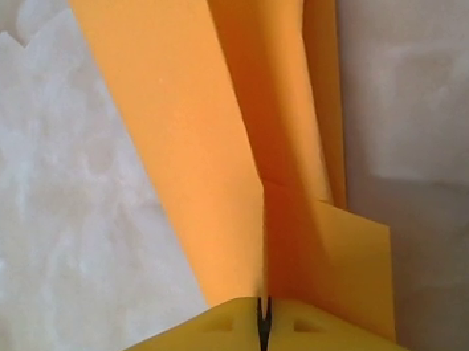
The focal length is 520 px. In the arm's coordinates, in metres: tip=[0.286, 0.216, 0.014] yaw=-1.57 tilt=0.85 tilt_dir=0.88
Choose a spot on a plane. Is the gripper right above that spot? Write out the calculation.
Plane: pixel (184, 72)
Where the gripper would land: (284, 320)
Error right in the image ≈ -0.017 m
Error up in the image ≈ 0.047 m
Image right, in the arm's axes = (cos(yaw), sin(yaw)) = (cos(-1.57), sin(-1.57)) = (0.001, -1.000)
Image up, in the arm's axes = (-sin(yaw), cos(yaw)) = (1.000, 0.001)
Move = error right · image right + error up · image up = -0.017 · (0.001, -1.000) + 0.047 · (1.000, 0.001) = (0.047, 0.017) m
Goal = tip + move = (0.286, 0.216) + (0.047, 0.017) = (0.333, 0.233) m
Distance to move = √(0.047² + 0.017²) = 0.050 m
Lined up (within 0.02 m)? 0.050 ≥ 0.02, so no
